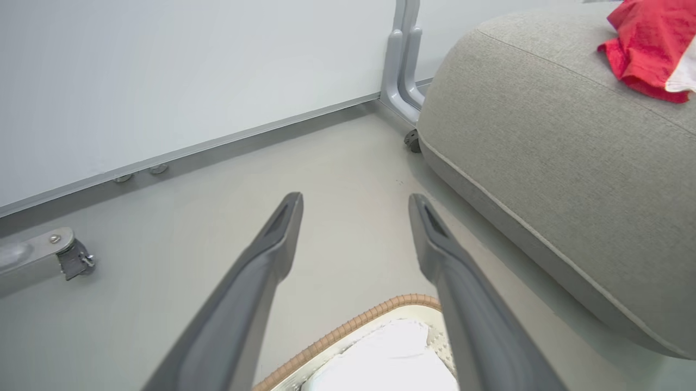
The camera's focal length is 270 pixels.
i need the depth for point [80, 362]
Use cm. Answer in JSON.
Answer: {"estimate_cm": 36.9}
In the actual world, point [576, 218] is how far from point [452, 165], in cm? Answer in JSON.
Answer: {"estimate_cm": 21.5}
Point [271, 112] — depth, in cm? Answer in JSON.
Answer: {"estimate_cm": 61.3}
